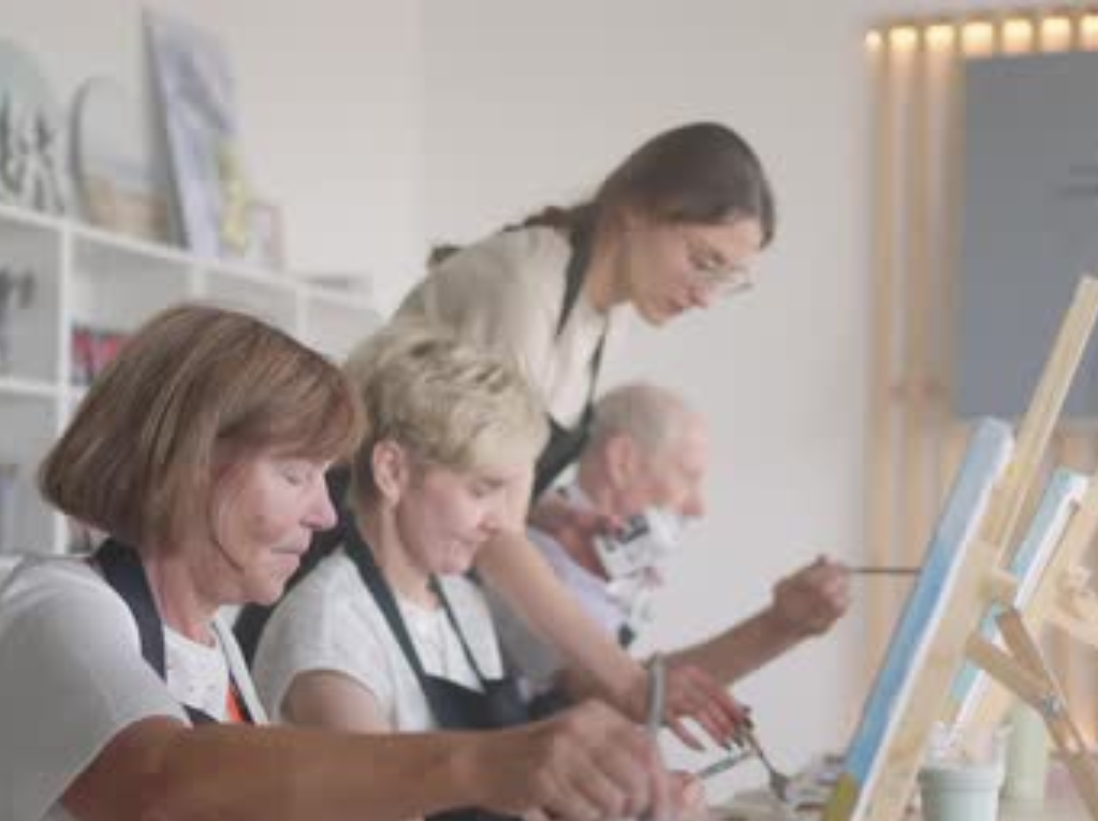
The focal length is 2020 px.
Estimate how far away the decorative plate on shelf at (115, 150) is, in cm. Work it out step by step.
Edges: (91, 76), (131, 237)
Physical size ≈ 37.7 cm
Apparent size = √((131 - 91)² + (237 - 76)²) = 166 px
Distance from the camera = focal length × physical size / apparent size = 2020 × 37.7 / 166 = 458.8 cm
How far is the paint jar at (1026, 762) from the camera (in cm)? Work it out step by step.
Edges: (1030, 707), (1025, 807)
Physical size ≈ 12.1 cm
Apparent size = √((1030 - 1025)² + (807 - 707)²) = 100 px
Distance from the camera = focal length × physical size / apparent size = 2020 × 12.1 / 100 = 244.4 cm
